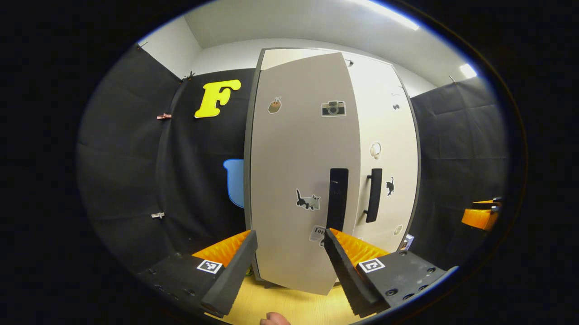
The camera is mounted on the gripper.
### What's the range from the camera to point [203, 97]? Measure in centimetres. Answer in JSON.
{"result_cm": 73.5}

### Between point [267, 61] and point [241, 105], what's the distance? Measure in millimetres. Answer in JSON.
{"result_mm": 435}

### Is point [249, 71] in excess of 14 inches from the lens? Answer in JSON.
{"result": true}

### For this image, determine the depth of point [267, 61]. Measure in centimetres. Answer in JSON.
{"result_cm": 37.4}

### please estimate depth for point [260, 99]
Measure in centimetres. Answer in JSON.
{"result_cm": 33.2}

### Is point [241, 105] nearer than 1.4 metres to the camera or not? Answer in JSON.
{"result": true}

